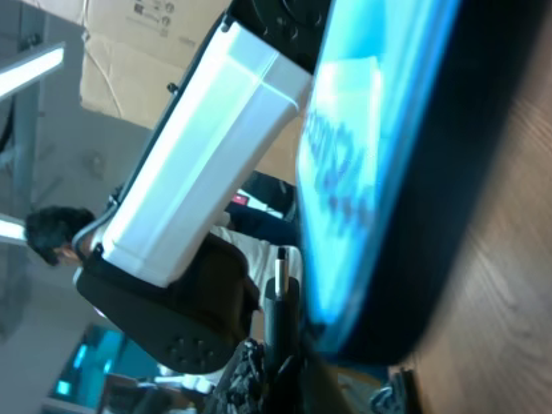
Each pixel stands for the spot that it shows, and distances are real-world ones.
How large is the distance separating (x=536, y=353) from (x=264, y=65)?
37.6 cm

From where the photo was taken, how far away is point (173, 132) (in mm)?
237

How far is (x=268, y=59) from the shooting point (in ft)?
0.673

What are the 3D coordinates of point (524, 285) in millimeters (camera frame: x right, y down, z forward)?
(262, 82, 442)

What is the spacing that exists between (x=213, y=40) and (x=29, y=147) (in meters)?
4.151

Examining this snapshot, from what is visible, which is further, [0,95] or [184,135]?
[0,95]

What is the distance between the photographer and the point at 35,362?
13.492ft

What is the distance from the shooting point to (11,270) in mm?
4356

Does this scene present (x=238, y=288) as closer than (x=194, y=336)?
No

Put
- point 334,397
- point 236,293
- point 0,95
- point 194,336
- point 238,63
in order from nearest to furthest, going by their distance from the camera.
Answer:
point 334,397 → point 238,63 → point 194,336 → point 236,293 → point 0,95

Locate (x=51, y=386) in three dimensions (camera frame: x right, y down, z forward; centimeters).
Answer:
(-206.3, 165.2, 402.0)

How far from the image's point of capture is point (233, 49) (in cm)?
20.5

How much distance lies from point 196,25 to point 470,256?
0.556m

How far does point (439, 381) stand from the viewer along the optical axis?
519mm

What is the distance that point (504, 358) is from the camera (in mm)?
432

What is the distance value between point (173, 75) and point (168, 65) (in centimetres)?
1.7

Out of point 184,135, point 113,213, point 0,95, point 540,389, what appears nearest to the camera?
point 184,135

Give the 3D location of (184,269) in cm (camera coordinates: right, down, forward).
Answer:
(-6.2, 4.2, 29.5)

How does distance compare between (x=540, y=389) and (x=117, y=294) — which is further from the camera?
(x=540, y=389)

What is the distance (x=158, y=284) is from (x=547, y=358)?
1.149ft

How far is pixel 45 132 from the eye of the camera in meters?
3.815

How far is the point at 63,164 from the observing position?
3.948m

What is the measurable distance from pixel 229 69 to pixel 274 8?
3.7 cm
